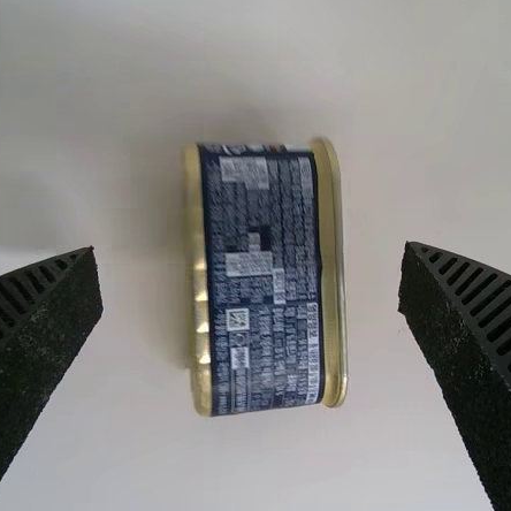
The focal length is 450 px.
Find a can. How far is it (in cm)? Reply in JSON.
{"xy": [260, 281], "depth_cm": 14.0}
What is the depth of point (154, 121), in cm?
18.0
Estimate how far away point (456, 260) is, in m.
0.106
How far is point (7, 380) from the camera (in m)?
0.082
